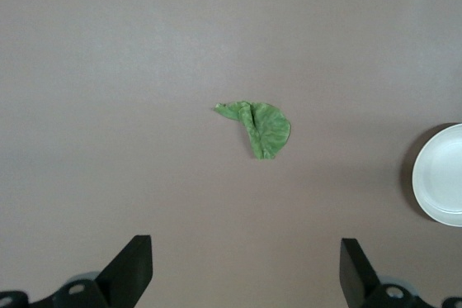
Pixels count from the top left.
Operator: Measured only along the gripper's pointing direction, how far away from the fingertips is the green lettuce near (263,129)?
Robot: around 17.4 in
